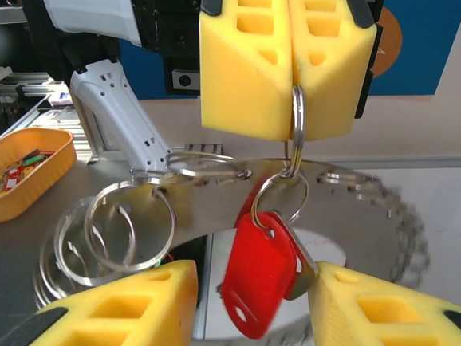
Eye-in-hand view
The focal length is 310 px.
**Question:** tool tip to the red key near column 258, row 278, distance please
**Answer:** 0.2 inches

